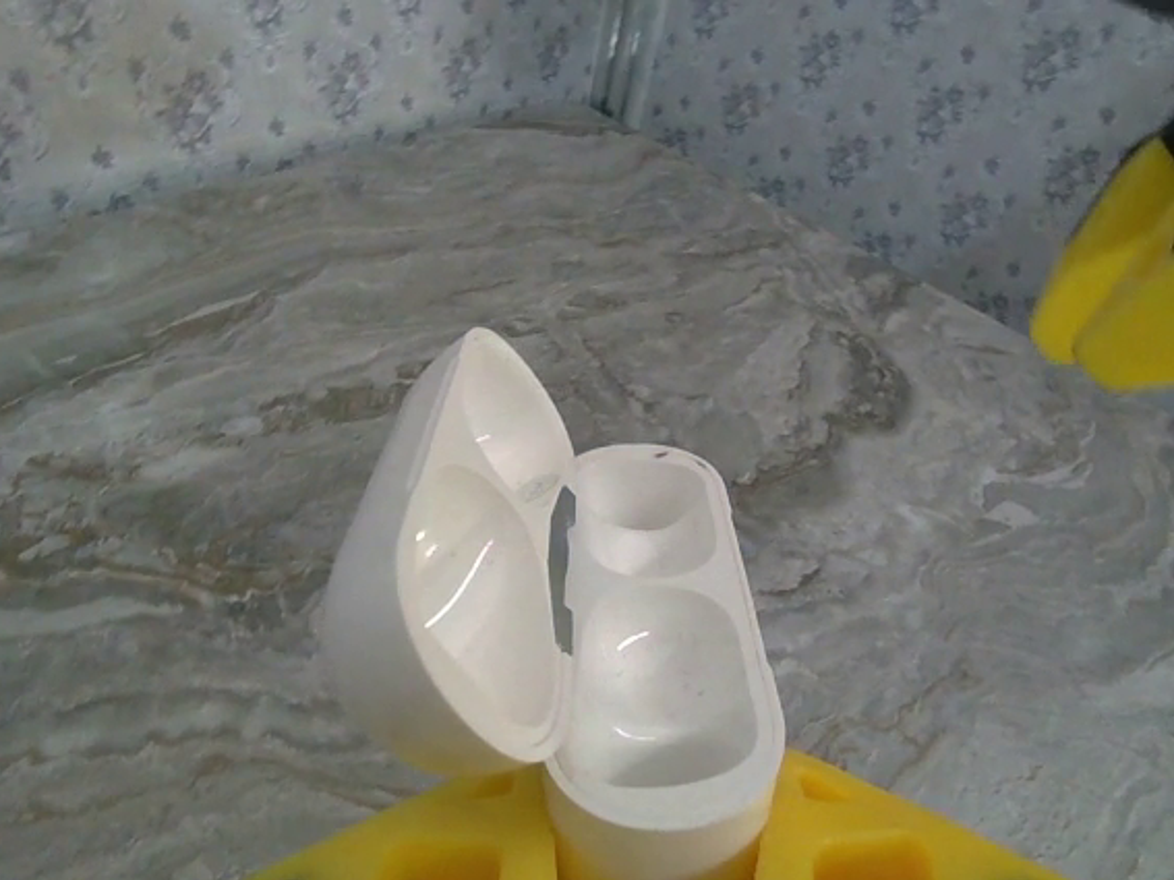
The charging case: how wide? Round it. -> roughly 4 cm
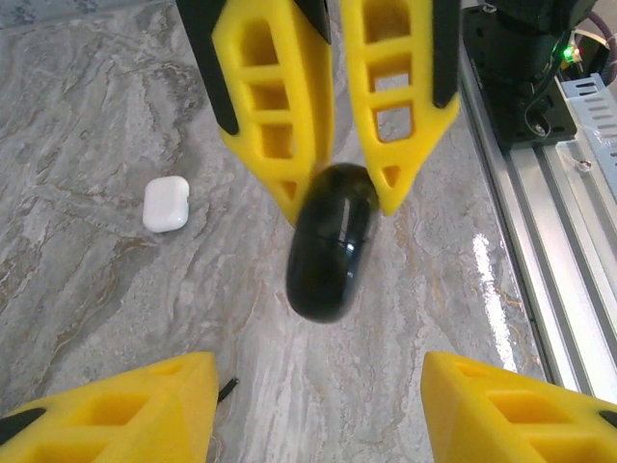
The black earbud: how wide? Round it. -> roughly 2 cm
